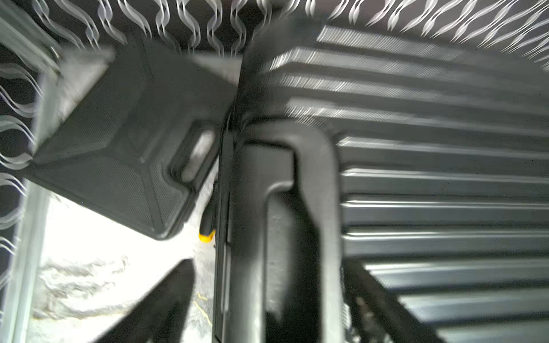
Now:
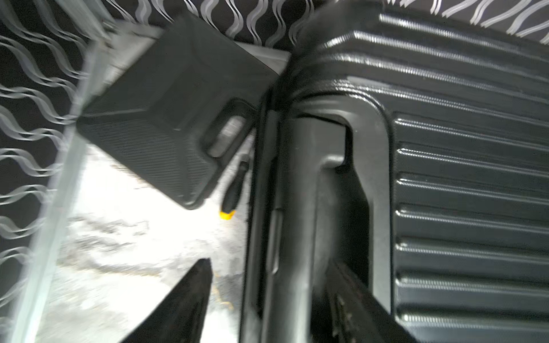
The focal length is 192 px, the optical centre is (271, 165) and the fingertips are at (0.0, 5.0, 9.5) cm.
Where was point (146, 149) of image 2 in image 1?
[110, 185]
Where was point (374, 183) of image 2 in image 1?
[322, 207]
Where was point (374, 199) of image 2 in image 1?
[322, 225]
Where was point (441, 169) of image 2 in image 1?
[388, 185]
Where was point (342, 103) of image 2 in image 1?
[287, 128]
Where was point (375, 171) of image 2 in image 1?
[322, 196]
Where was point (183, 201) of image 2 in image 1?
[155, 234]
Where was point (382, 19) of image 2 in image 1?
[320, 39]
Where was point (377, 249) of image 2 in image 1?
[327, 275]
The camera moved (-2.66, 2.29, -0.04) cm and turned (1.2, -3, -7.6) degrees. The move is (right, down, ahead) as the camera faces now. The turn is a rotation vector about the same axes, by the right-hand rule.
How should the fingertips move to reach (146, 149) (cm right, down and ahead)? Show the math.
Same point in image 1: (110, 185)
Lens distortion: small
Without the rotation = (110, 185) rotated by (-1.2, 3, 7.6) degrees = (125, 168)
Shift in x = 125 − 146 = -21 px
Pixels from centre = 125 − 271 = -146 px
Depth = (focal length × move right − pixels from centre × move ahead) ÷ shift = (192 × (-2.66) − (-146) × (-0.04)) ÷ (-21) = (-510.72 − 5.84) ÷ (-21) = -516.56 ÷ (-21) = 24.6 cm
Right of the camera = (x − centre x) × depth ÷ focal length = (146 − 271) × 24.6 ÷ 192 = -16.0 cm
Down from the camera = (y − centre y) × depth ÷ focal length = (149 − 165) × 24.6 ÷ 192 = -2.1 cm
From the fingertips = (right, down, depth) − fingertips = (-16.0, -2.1, 24.6) − (0.0, 5.0, 9.5) = (-16.0, -7.1, 15.1) cm
Between the fingers? no
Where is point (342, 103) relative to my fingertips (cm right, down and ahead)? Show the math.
Same point in image 1: (287, 128)
Lens distortion: small
Without the rotation = (287, 128) rotated by (-1.2, 3, 7.6) degrees = (302, 135)
Shift in x = 302 − 342 = -40 px
Pixels from centre = 302 − 271 = 31 px
Depth = (focal length × move right − pixels from centre × move ahead) ÷ shift = (192 × (-2.66) − 31 × (-0.04)) ÷ (-40) = (-510.72 − (-1.24)) ÷ (-40) = -509.48 ÷ (-40) = 12.7 cm
Right of the camera ≈ 4.7 cm
Down from the camera ≈ -3.8 cm
From the fingertips = (right, down, depth) − fingertips = (4.7, -3.8, 12.7) − (0.0, 5.0, 9.5) = (4.7, -8.8, 3.2) cm
Between the fingers? no
